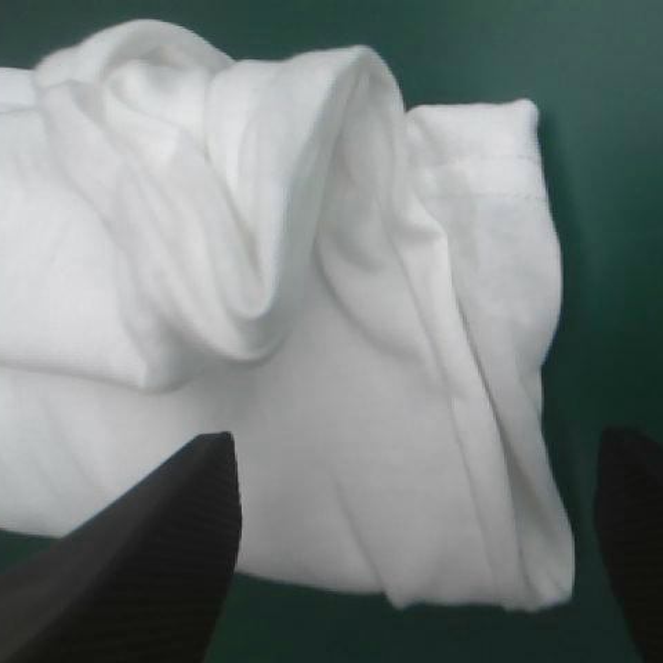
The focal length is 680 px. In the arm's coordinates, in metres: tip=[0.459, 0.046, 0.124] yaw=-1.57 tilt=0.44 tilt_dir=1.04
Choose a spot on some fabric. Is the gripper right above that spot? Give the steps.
Fabric: at (272, 256)
Where the gripper would land: (448, 439)
Gap right in the picture: about -0.020 m
Gap up in the picture: about 0.040 m
Picture right, in the arm's axes = (cos(yaw), sin(yaw)) = (cos(-1.57), sin(-1.57)) = (0.001, -1.000)
Picture up, in the arm's axes = (-sin(yaw), cos(yaw)) = (1.000, 0.001)
Move = gap right * picture right + gap up * picture up = -0.020 * (0.001, -1.000) + 0.040 * (1.000, 0.001) = (0.040, 0.020) m
Goal = tip + move = (0.459, 0.046) + (0.040, 0.020) = (0.499, 0.066) m
Length of the move = sqrt(0.040^2 + 0.020^2) = 0.045 m
Lined up (within 0.02 m)? 0.045 >= 0.02, so no
